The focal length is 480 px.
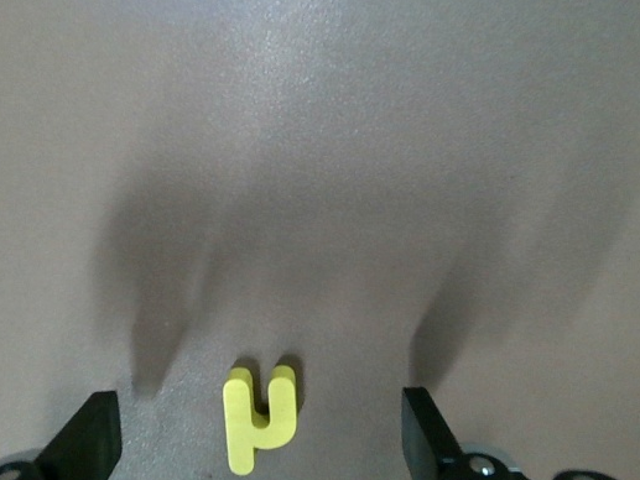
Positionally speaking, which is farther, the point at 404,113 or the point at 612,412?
the point at 612,412

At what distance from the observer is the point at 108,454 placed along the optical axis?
5.46 inches

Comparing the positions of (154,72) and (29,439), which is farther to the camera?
(29,439)

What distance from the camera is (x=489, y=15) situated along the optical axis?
0.141m

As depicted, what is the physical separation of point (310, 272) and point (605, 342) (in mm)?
99

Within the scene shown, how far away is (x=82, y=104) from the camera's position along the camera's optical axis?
141 millimetres

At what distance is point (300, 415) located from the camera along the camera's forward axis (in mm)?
162

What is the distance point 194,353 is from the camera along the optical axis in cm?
15.7

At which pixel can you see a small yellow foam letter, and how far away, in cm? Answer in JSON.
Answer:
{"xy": [258, 416], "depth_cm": 15.8}

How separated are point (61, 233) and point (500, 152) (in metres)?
0.140

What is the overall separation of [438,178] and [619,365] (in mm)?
87

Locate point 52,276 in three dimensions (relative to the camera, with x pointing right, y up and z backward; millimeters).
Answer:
(-86, -12, -150)

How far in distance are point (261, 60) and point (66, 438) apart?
0.116 m

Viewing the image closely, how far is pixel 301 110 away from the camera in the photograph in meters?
0.144

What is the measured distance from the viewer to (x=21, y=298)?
0.495ft

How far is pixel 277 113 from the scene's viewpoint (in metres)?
0.144

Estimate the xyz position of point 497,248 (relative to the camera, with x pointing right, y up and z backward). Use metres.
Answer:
(0.056, -0.002, -0.154)

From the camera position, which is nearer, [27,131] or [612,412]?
[27,131]
